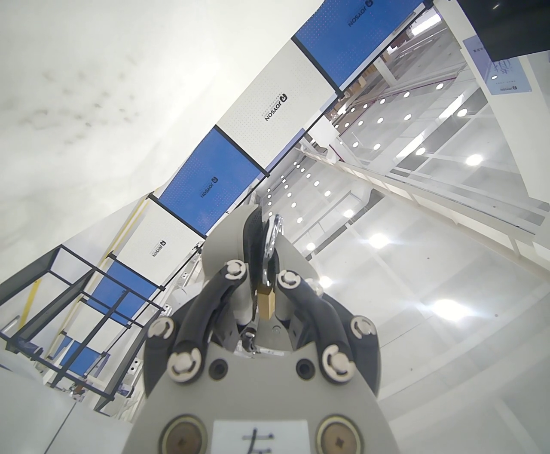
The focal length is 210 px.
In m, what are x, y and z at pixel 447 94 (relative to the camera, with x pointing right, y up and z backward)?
(4.263, 3.123, -4.466)

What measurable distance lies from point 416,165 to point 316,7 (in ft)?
19.913

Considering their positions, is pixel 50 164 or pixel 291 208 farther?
pixel 291 208

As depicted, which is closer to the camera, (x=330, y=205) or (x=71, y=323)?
(x=71, y=323)

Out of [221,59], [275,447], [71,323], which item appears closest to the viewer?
[275,447]

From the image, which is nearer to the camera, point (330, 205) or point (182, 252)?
point (182, 252)

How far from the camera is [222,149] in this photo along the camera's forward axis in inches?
112.27

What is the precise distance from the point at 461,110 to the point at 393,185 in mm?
2233

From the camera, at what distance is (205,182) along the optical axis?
3.068 metres

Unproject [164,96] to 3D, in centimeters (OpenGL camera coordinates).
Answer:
(-10.6, 13.6, -20.7)

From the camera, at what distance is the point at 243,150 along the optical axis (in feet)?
9.287

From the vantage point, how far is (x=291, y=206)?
829.2 cm

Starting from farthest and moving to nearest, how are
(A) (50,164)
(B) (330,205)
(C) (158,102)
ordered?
1. (B) (330,205)
2. (C) (158,102)
3. (A) (50,164)

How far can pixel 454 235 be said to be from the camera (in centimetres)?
405.6

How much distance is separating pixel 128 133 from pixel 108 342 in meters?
5.917

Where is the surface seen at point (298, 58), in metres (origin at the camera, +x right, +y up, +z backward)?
(0.375, 2.027, -2.384)

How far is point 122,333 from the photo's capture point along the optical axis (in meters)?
4.335

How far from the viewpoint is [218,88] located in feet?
1.066

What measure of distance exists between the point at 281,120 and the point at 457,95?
4709mm

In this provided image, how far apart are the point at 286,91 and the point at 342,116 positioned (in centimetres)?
635.2

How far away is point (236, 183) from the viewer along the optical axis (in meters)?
3.049

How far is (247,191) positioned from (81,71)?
10.142ft

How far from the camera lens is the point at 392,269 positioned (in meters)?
4.718
